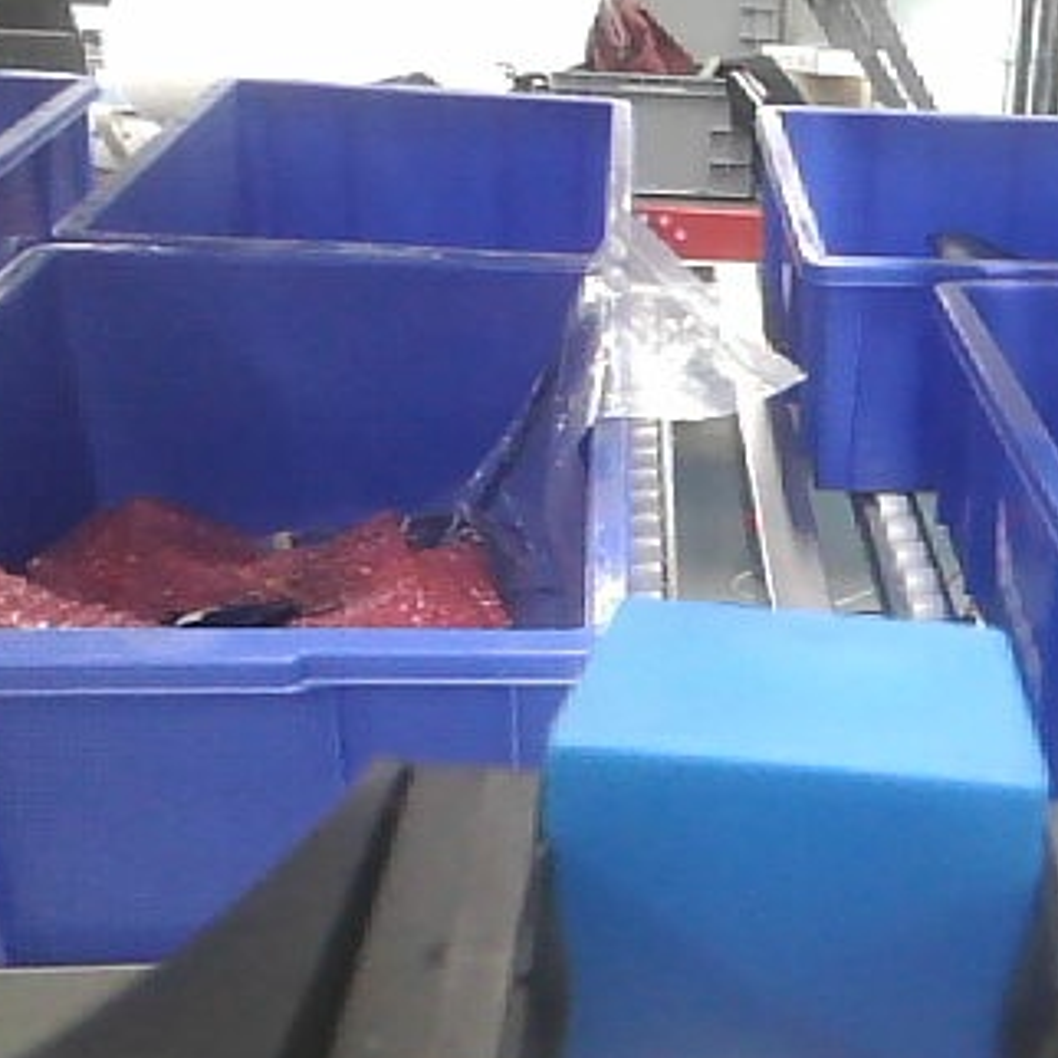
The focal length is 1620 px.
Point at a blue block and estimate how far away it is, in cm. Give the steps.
Location: (796, 806)
Opposite edges: (561, 882), (1026, 920)
Size in pixels = sqrt((1026 - 561)^2 + (920 - 882)^2) = 467 px
Actual size: about 3.1 cm
Depth = focal length * actual size / size in pixels = 1620 * 3.1 / 467 = 10.8 cm
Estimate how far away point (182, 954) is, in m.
0.096
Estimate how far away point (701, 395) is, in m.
0.826
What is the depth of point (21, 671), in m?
0.565
